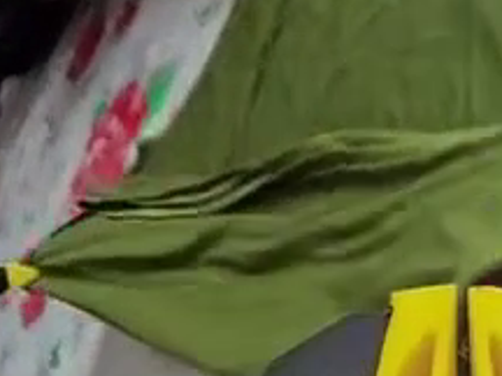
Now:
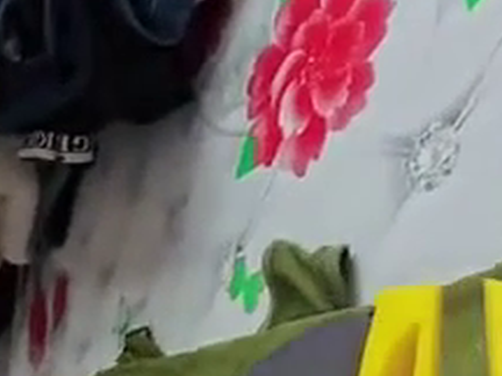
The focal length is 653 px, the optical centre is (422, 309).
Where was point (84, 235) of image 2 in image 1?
out of view
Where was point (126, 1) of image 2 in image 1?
out of view
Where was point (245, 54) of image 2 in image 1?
out of view
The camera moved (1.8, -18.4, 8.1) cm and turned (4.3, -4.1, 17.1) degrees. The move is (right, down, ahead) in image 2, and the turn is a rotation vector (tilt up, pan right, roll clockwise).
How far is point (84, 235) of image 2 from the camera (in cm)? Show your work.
In image 1: out of view, so can't triangulate
Depth ≈ 60.8 cm
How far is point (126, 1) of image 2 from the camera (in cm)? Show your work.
In image 1: out of view, so can't triangulate
Depth ≈ 36.1 cm
